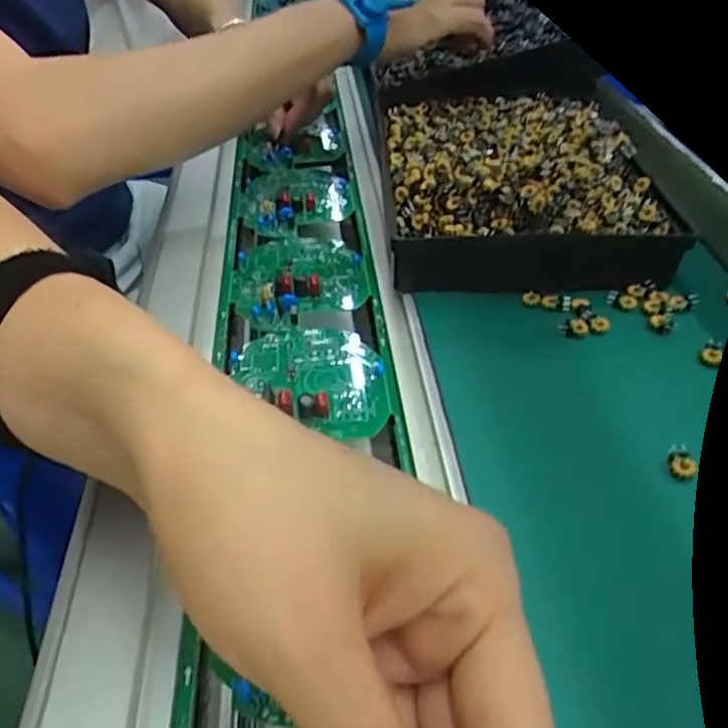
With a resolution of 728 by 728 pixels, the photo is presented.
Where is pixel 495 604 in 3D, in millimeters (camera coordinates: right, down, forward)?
(29, 52, 136)

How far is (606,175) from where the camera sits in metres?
0.36

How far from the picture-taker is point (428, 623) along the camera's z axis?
5.57 inches

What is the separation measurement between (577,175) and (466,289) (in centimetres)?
8.9

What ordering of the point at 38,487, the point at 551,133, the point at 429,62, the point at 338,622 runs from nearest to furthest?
the point at 338,622
the point at 551,133
the point at 429,62
the point at 38,487

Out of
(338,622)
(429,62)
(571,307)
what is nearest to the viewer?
(338,622)

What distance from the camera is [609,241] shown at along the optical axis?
330mm

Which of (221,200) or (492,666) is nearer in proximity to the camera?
(492,666)

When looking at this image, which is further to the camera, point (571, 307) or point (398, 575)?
point (571, 307)

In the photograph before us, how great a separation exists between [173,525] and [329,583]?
0.04m

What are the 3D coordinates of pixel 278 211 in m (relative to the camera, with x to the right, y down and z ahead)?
(-0.059, -0.105, 0.432)

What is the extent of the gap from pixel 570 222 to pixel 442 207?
0.07 meters

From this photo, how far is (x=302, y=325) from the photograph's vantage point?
355mm

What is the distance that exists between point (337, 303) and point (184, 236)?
12.0 cm

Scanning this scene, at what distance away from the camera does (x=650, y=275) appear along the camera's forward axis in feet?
1.13

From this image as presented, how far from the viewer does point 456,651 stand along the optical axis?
139 millimetres

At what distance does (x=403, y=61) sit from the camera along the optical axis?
50.7cm

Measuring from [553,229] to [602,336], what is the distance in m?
0.06

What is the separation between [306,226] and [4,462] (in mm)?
458

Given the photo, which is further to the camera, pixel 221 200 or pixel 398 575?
pixel 221 200

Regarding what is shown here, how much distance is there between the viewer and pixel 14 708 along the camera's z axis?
0.94 meters

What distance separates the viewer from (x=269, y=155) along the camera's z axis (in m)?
0.51

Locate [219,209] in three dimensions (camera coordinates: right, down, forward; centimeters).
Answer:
(-10.0, -10.7, 43.5)
